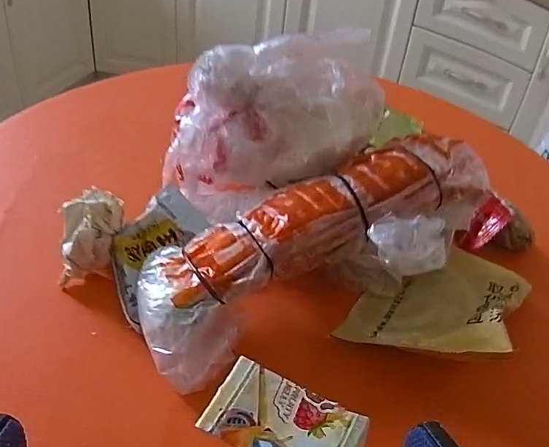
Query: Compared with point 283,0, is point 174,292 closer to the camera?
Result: Yes.
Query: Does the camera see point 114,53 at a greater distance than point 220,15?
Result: Yes.
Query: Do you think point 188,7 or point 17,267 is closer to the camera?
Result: point 17,267
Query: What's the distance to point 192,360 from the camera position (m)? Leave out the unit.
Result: 0.20
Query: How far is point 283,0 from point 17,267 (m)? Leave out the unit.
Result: 1.44
